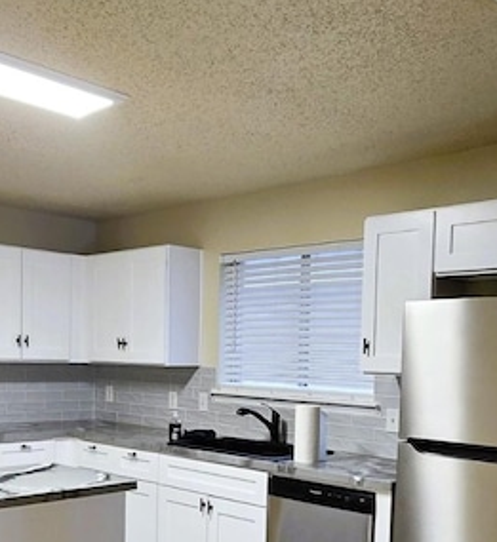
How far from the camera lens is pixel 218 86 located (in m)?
2.90

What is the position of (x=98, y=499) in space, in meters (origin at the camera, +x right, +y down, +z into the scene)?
(-0.58, 0.89, 2.75)

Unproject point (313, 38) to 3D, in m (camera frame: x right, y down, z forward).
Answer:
(0.21, -0.70, 2.46)

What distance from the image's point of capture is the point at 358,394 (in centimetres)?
395

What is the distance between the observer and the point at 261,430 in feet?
14.4

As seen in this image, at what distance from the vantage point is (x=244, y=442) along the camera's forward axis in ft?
14.0

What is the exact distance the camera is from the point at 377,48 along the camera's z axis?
251 cm

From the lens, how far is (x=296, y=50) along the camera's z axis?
2.55 metres

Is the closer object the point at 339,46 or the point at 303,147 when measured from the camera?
the point at 339,46

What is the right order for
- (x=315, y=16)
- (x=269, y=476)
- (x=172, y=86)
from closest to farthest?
(x=315, y=16), (x=172, y=86), (x=269, y=476)

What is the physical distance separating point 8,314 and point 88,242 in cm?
111

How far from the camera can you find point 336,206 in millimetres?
4141

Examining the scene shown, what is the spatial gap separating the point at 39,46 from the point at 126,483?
1563 mm

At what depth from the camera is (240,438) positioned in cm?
442

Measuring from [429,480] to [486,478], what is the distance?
24 cm

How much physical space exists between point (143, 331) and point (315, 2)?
2.95 m

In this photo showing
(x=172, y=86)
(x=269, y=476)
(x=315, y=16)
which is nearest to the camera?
(x=315, y=16)

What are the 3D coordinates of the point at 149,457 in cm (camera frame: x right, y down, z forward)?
(-57, 109, 416)

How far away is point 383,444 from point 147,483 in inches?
55.1

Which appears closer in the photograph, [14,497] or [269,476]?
[14,497]

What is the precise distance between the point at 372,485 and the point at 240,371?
1.71 meters

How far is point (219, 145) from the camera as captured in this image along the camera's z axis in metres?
3.67
